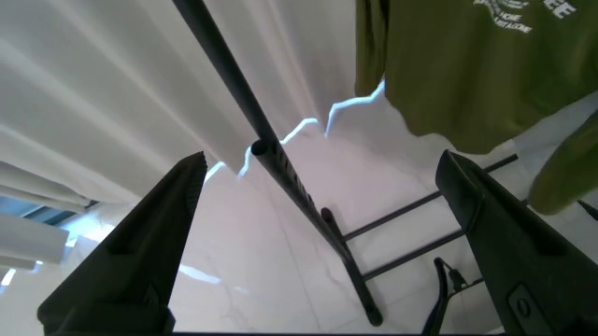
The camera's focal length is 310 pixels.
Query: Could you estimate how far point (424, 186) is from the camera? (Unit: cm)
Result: 106.8 cm
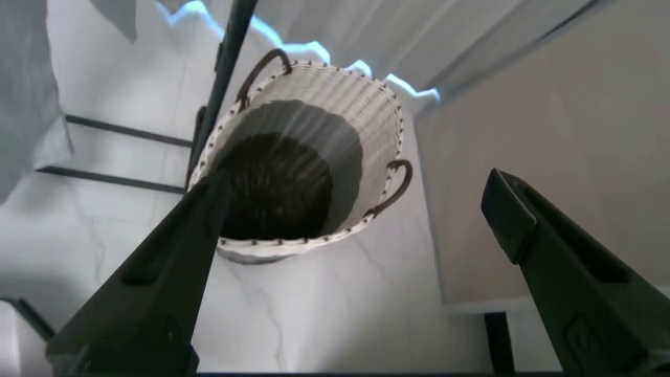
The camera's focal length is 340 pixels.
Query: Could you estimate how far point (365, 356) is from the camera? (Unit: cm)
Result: 102.1 cm
